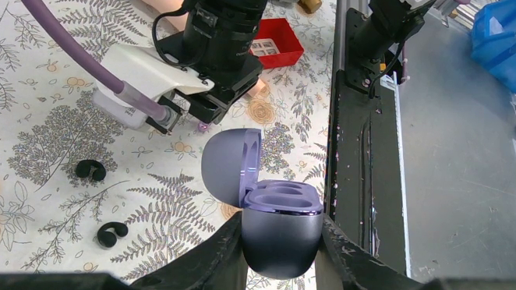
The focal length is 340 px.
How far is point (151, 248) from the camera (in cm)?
33.5
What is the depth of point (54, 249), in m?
0.298
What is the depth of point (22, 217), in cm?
29.7
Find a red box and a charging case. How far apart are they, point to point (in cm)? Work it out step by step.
Red box: pixel (276, 30), depth ≈ 51.9 cm
Charging case: pixel (280, 205), depth ≈ 10.8 cm
Gap in the image plane ≈ 23.9 cm
Depth gap = 51.9 - 10.8 = 41.1 cm
Total distance = √(gap in the image plane² + depth gap²) = √(23.9² + 41.1²) = 47.5 cm
